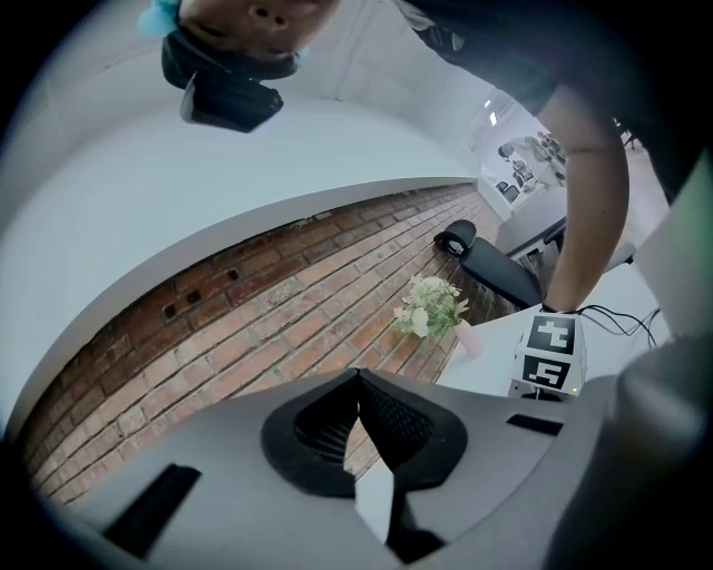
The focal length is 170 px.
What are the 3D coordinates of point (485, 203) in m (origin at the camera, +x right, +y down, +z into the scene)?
(1.820, -1.171, 1.906)

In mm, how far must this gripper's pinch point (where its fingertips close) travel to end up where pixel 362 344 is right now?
353

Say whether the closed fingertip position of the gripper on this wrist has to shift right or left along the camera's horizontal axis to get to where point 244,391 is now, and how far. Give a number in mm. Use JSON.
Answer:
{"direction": "left", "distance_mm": 255}

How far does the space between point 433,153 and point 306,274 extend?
70.45 inches

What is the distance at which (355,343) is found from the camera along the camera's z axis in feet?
1.440

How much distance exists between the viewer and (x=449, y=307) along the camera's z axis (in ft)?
1.385

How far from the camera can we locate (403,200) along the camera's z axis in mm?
869

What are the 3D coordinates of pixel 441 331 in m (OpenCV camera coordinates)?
(0.245, 0.133, 0.447)

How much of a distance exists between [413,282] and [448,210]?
976 millimetres

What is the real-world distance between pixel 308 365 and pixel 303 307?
0.478ft

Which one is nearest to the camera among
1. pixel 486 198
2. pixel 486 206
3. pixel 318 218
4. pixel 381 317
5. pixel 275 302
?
pixel 275 302

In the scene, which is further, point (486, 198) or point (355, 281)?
point (486, 198)

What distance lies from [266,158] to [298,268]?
0.385m

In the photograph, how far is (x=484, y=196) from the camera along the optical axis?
204.4cm

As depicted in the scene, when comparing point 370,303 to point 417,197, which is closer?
point 370,303

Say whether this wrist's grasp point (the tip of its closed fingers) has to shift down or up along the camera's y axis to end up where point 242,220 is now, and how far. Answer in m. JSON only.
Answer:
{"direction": "up", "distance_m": 0.206}

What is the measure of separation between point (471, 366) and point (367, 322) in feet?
1.156

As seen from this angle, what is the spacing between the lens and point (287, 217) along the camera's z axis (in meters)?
0.444

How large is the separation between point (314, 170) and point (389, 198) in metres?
0.464

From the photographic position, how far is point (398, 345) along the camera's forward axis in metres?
0.487

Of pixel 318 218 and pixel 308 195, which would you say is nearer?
pixel 308 195

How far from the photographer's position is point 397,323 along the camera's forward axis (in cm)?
45.5

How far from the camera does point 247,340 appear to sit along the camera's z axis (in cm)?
34.1

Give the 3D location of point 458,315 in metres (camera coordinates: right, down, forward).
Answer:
(0.295, 0.088, 0.441)

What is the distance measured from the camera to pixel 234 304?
35.8 cm

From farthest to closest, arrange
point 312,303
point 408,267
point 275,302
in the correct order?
point 408,267
point 312,303
point 275,302

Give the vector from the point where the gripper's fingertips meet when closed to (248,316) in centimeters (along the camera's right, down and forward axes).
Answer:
(-26.8, 2.2, 25.2)
